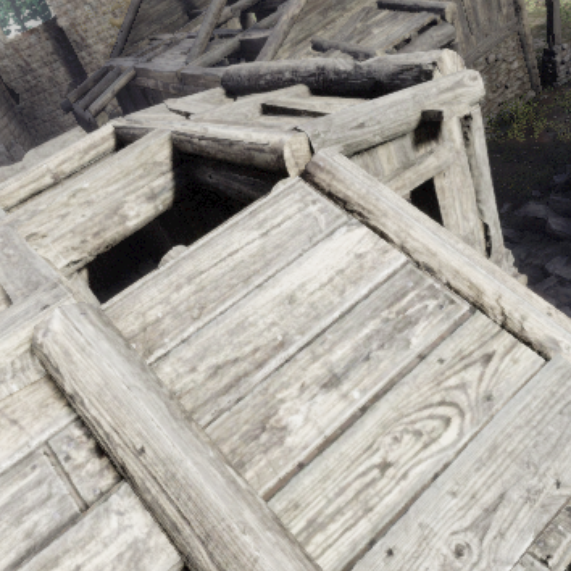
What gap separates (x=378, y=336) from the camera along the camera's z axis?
11.8 feet

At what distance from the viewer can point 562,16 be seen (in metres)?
22.3

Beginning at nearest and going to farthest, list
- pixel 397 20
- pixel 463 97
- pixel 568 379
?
pixel 568 379
pixel 463 97
pixel 397 20

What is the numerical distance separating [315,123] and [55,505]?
360 cm

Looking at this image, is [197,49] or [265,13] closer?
[197,49]

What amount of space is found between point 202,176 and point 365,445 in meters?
3.94

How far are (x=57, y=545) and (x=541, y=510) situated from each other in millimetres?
2707

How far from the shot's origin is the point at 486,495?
3029mm

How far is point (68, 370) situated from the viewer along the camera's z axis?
3.12 m

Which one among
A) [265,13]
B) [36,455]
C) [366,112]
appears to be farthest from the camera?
[265,13]

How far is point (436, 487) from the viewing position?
305cm

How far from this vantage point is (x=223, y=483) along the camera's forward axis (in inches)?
110

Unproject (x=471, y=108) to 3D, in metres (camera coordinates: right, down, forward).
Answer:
(1.98, -1.90, 5.71)

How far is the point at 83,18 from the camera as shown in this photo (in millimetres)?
29585

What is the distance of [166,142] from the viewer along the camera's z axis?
6.12 meters

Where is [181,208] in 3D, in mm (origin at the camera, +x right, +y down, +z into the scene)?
(-1834, -1332, 8855)

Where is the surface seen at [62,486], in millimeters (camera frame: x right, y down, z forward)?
(-1360, 1214, 3036)

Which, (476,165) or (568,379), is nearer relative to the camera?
(568,379)

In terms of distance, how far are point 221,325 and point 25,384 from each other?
53.4 inches

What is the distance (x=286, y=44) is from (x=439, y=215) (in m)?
9.15

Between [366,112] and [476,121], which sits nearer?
[366,112]

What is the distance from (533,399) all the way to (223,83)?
7260 millimetres

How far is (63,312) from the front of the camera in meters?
3.30
